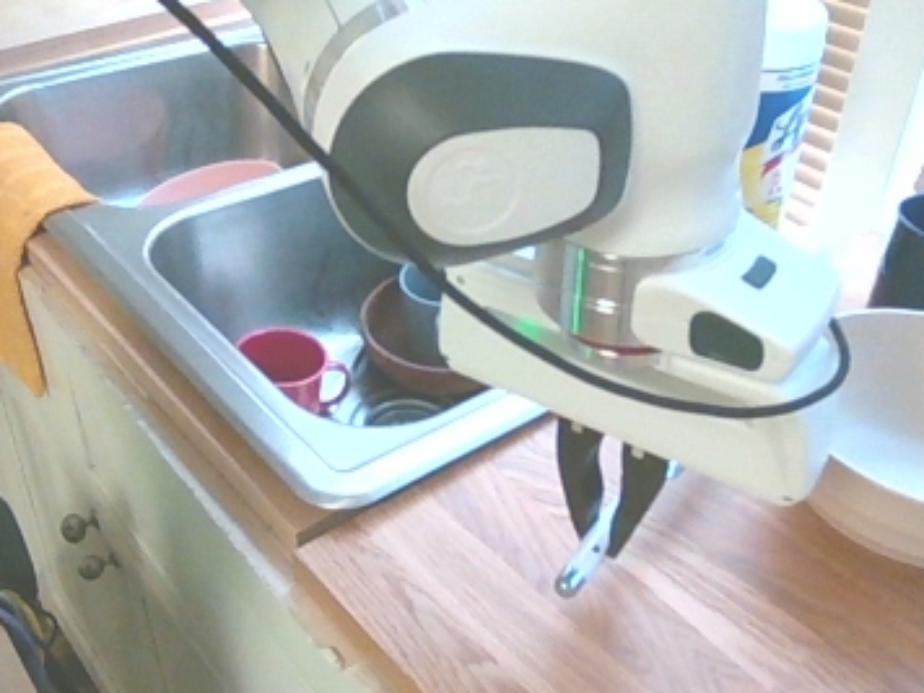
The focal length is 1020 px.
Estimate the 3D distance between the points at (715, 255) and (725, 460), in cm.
10.3
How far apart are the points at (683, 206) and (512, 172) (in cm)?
8.4
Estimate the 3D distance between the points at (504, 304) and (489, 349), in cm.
3.3
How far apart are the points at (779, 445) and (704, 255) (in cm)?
9.2
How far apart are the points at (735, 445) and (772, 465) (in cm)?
1.8
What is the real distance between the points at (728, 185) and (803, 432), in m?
0.107
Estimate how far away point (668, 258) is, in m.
0.408
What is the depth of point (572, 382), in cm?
50.0
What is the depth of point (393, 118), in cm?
34.4
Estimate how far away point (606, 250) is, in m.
0.411
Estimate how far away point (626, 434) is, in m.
0.496
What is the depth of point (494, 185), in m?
0.356
